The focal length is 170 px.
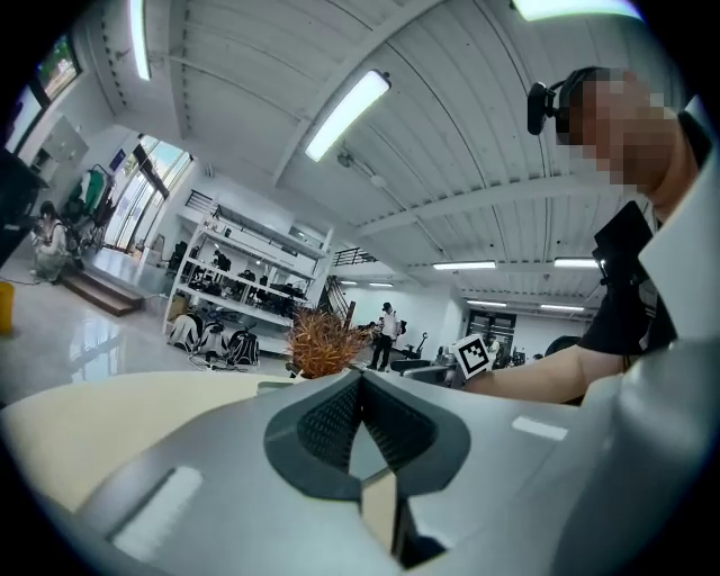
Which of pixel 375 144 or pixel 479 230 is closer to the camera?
pixel 375 144

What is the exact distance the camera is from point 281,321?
2.469 meters

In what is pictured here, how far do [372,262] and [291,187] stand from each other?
9.773 ft

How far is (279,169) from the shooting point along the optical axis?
2.087 meters

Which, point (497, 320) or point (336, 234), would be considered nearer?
point (336, 234)

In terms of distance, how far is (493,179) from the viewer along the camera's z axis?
4.744ft

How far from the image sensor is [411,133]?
1336mm

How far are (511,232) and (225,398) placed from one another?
3.383m

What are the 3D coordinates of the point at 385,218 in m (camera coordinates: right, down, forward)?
(0.483, -1.252, 2.941)

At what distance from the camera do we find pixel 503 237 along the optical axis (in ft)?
7.264

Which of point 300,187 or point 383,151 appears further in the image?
point 300,187

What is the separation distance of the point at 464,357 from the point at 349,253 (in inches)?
212.20

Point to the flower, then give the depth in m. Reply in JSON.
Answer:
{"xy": [324, 343], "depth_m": 0.349}

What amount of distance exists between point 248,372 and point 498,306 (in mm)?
6075

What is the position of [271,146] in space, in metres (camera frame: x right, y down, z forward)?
(-1.254, -2.034, 1.871)

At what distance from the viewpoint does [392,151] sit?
163.4 centimetres

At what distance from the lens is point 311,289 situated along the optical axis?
304.9 cm

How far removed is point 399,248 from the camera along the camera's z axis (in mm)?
3893
